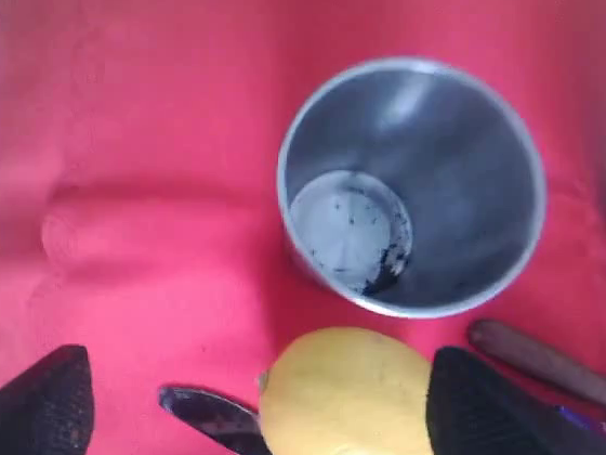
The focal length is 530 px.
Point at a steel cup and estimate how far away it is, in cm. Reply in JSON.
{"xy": [412, 181], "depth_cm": 21.7}
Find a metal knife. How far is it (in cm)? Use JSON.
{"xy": [212, 414], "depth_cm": 20.9}
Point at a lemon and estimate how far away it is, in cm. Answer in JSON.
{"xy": [347, 414], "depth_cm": 16.5}
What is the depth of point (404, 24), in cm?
24.6
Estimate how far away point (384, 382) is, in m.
0.168
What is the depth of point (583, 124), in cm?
24.1
